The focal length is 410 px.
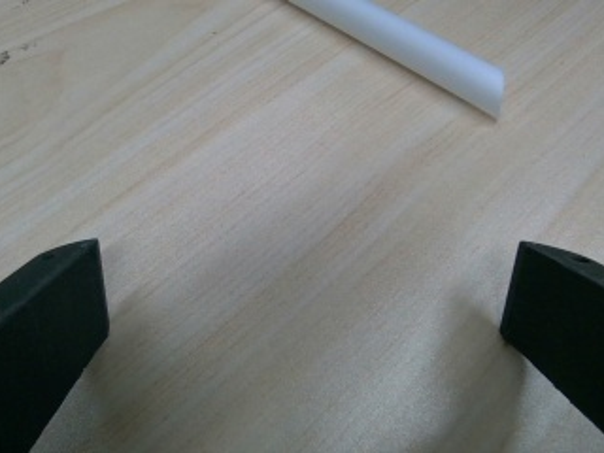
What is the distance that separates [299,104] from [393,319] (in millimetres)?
71

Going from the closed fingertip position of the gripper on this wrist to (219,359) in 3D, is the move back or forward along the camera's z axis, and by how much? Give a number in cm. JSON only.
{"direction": "back", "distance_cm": 2.0}

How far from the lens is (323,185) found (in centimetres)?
11.6

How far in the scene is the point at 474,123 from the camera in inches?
5.16

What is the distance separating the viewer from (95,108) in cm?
12.2

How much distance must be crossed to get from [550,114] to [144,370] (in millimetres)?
140

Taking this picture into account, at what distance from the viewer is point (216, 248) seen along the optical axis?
0.345 feet

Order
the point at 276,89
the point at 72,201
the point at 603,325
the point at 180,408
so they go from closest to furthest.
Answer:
the point at 603,325
the point at 180,408
the point at 72,201
the point at 276,89

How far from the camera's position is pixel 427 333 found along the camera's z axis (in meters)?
0.10

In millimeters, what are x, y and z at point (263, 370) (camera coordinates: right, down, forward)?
(-9, 33, 93)

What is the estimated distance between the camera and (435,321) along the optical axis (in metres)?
0.10

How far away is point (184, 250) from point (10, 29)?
4.32 inches

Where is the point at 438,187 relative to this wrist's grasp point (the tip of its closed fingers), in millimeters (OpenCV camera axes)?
(38, -17, 6)

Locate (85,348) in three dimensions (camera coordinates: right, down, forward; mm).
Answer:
(-41, 23, 73)

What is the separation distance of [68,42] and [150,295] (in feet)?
0.32

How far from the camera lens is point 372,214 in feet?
0.37

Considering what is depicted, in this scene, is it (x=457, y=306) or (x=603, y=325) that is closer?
(x=603, y=325)

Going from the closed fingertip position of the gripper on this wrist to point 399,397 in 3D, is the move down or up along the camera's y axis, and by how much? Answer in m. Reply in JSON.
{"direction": "down", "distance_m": 0.032}

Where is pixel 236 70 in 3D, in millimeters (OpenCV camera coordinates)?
(-22, -52, 134)

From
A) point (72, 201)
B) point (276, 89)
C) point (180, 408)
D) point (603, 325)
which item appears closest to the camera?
point (603, 325)

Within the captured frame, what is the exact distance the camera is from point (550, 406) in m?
0.10

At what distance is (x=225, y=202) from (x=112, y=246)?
0.03 meters

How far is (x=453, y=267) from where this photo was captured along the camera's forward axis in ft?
0.35

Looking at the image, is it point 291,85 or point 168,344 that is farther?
point 291,85

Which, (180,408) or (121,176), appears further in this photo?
(121,176)

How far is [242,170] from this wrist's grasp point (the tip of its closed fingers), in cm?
2.9

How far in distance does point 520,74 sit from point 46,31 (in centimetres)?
16.4
